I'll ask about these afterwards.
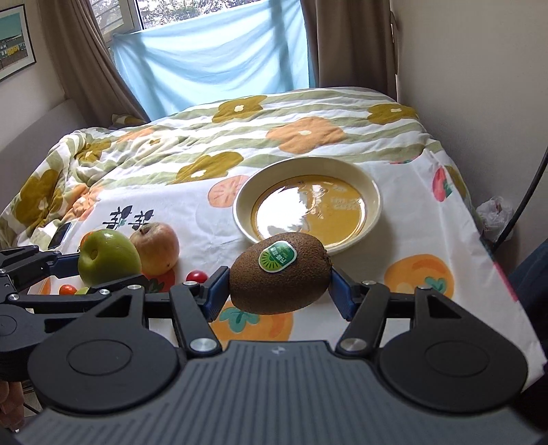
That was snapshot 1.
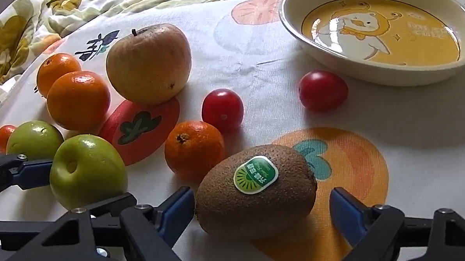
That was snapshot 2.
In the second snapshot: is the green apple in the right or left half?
Left.

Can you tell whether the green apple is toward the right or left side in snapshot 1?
Left.

